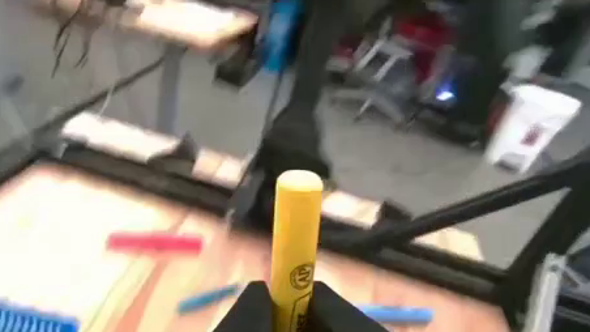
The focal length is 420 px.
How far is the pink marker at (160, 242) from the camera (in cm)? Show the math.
Real span ~ 12.2 cm
Opposite edges: (107, 240), (203, 244)
Apparent span = sqrt((203 - 107)**2 + (244 - 240)**2) = 96 px
Distance from the camera = focal length * real span / apparent span = 420 * 12.2 / 96 = 53.4 cm
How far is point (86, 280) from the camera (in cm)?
48.1
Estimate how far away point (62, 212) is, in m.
0.565
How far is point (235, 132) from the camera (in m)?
2.688
